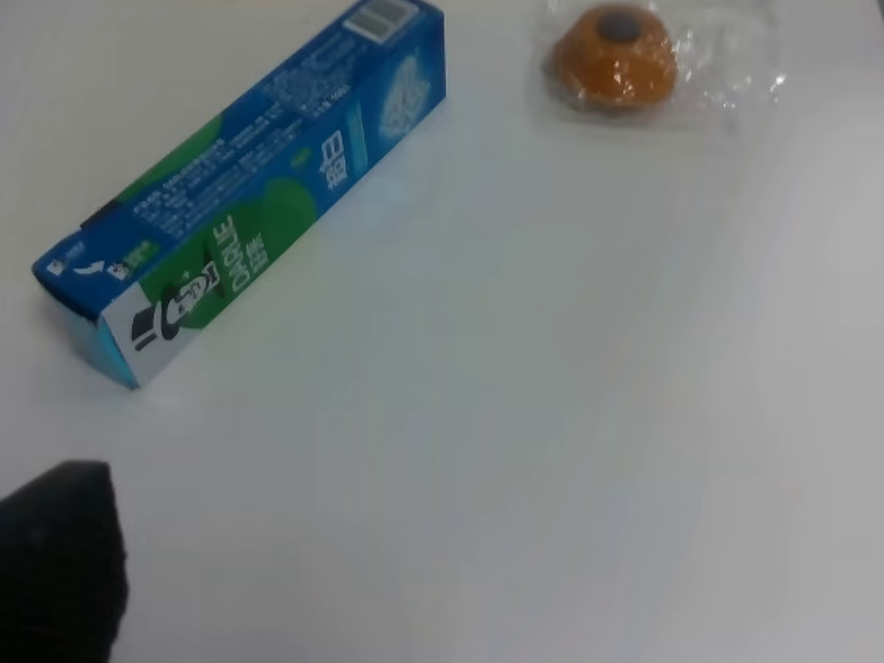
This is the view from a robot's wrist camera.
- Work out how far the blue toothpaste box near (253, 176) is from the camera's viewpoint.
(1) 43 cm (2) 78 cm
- (1) 43 cm
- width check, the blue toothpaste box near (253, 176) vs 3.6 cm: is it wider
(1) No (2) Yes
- (2) Yes
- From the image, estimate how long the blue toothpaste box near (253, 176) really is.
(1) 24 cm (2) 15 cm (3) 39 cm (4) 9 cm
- (1) 24 cm
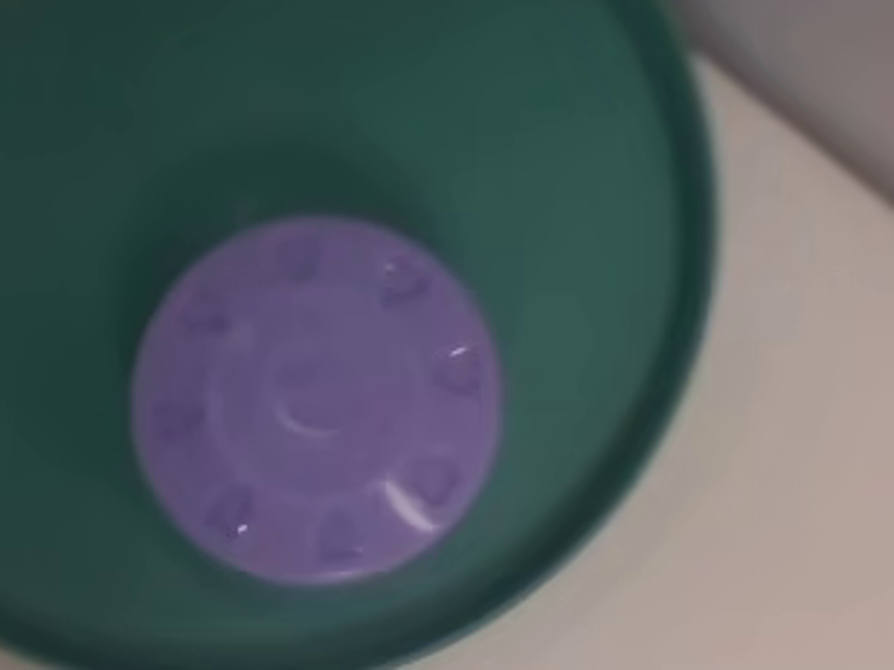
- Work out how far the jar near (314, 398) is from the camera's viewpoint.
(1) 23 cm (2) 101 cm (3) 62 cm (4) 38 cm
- (4) 38 cm
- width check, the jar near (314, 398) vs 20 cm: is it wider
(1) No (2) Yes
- (1) No
